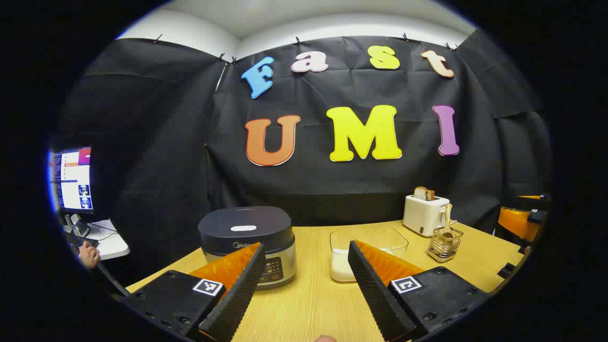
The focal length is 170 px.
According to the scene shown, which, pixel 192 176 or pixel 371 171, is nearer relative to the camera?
pixel 371 171

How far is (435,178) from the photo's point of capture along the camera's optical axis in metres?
0.59

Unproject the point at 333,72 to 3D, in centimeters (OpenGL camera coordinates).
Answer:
(14.5, 58.2, -72.3)

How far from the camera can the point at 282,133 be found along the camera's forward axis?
0.79m

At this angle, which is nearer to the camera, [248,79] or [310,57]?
[310,57]

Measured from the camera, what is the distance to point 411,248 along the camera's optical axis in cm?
40.4

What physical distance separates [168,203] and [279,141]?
696 millimetres

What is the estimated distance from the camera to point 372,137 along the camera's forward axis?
0.67 metres

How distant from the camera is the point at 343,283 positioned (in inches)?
11.93

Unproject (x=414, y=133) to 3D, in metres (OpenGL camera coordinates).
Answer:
(0.492, 0.194, -0.612)

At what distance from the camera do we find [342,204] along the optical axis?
2.344ft

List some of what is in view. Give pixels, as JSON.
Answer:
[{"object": "rice cooker", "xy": [246, 244]}]

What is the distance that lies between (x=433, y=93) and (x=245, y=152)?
1.04 metres

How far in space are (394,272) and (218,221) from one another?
357 millimetres

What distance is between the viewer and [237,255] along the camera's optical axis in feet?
0.36

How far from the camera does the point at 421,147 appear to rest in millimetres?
605

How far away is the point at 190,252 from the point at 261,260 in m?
0.93

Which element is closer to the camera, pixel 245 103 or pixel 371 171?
pixel 371 171
